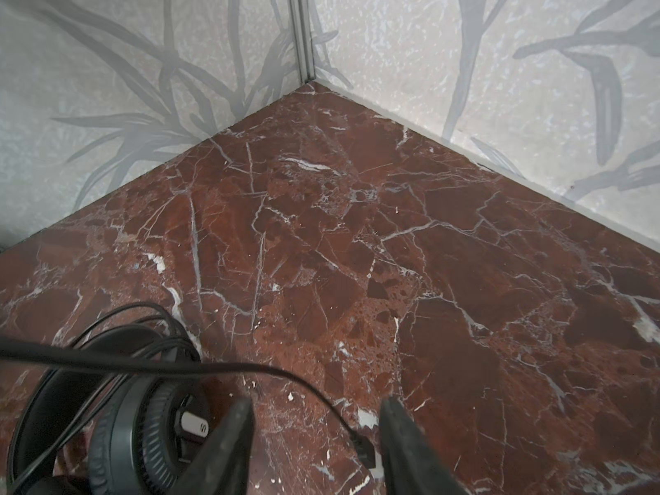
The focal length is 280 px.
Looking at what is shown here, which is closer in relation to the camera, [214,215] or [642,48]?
[642,48]

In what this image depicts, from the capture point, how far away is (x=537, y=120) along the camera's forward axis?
40.4 cm

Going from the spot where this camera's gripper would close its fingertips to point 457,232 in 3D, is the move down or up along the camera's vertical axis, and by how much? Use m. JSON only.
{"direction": "up", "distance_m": 0.069}

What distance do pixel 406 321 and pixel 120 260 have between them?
417 millimetres

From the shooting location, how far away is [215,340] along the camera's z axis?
0.324m

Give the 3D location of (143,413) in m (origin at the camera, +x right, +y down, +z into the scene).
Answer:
(-0.140, 0.117, 0.199)

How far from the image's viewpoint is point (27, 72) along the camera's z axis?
402 millimetres

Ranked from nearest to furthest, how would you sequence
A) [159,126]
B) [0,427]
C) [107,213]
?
[0,427]
[107,213]
[159,126]

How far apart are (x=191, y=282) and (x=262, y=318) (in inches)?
4.67

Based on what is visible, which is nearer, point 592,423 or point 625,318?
point 592,423

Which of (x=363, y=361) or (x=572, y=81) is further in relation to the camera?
(x=572, y=81)

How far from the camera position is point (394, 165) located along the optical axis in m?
0.471

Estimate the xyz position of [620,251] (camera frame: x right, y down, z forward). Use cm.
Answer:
(34.1, 0.5, 35.2)

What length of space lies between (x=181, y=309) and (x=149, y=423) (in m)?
0.170

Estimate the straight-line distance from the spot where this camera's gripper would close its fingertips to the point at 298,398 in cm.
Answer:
21.4

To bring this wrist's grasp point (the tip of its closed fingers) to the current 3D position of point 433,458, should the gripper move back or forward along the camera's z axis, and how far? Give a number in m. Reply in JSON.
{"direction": "back", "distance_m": 0.026}

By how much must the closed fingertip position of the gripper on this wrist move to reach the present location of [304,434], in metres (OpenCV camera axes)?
(-0.018, 0.118, 0.173)

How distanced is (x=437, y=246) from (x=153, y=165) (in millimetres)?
599

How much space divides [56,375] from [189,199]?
0.934ft

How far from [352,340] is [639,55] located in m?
0.405

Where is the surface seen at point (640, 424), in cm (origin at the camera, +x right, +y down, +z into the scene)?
(26.8, 14.3, 25.8)

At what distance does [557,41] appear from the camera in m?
0.347

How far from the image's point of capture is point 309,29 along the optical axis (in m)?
0.630

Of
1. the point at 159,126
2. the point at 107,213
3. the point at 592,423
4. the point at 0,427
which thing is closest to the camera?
the point at 592,423

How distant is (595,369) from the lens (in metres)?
0.284

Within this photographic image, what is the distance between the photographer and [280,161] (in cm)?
50.3

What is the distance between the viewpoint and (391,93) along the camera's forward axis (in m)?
0.563
